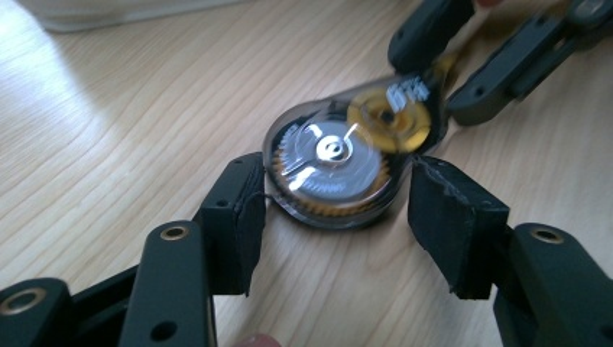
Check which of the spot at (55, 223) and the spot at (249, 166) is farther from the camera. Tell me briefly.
The spot at (55, 223).
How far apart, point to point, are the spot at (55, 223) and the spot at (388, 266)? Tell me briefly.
Roughly 11.6 cm.
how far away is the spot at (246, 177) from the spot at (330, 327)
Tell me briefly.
approx 5.2 cm
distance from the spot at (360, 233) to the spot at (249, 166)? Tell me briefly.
4.7 cm or so.
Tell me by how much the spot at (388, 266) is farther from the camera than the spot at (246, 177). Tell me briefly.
It's 2.3 cm deeper.
